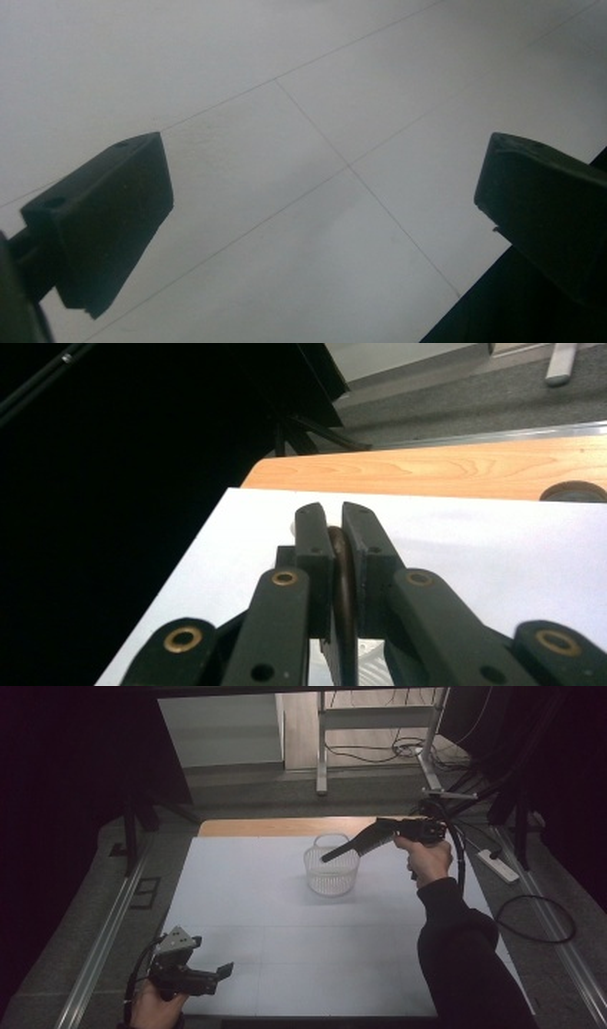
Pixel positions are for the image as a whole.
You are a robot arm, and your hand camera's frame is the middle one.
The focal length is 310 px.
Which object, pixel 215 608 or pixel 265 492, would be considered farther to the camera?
pixel 265 492

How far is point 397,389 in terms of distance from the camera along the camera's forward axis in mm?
1687

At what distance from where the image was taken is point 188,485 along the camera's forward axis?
1272mm

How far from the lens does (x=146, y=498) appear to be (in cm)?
115.2

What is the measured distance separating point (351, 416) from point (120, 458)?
120.4cm

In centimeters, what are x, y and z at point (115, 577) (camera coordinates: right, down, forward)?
(-65.5, 22.4, 108.1)

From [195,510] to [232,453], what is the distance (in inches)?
12.56

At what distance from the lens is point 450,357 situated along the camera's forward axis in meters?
1.584

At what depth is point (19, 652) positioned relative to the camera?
2.976 feet

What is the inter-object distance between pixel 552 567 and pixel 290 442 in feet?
4.833

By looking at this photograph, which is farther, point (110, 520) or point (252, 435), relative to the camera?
point (252, 435)

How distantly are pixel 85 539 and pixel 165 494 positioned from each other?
309mm

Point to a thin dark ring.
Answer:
[344,579]

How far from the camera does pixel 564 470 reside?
1.022 feet

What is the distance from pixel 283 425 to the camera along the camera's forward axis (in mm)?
1563

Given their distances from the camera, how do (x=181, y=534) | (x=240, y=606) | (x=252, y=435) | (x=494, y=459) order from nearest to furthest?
(x=494, y=459), (x=240, y=606), (x=181, y=534), (x=252, y=435)

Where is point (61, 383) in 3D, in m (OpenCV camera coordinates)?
(-0.751, -0.406, 0.959)

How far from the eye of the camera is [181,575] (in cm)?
56.0
